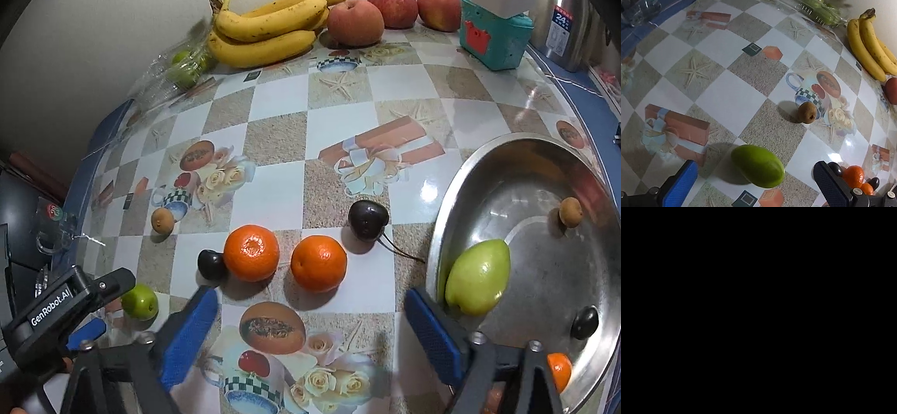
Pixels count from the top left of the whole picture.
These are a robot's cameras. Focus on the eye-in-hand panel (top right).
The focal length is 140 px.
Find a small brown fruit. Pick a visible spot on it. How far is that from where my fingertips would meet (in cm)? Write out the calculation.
Where the fingertips would meet: pixel (754, 156), depth ≈ 13.1 cm
Small brown fruit: pixel (807, 112), depth ≈ 15.4 cm
Forward = object depth - fingertip depth = 15.4 - 13.1 = 2.3 cm
Right of the fingertips ≈ 6.2 cm
Down from the fingertips ≈ -4.3 cm
Straight-line distance = √(forward² + right² + down²) = √(2.3² + 6.2² + (-4.3)²) = 7.9 cm
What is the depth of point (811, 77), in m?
0.193
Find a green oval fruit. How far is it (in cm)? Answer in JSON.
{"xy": [757, 169], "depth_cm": 11.9}
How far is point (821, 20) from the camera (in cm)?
23.2
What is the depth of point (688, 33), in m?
0.176
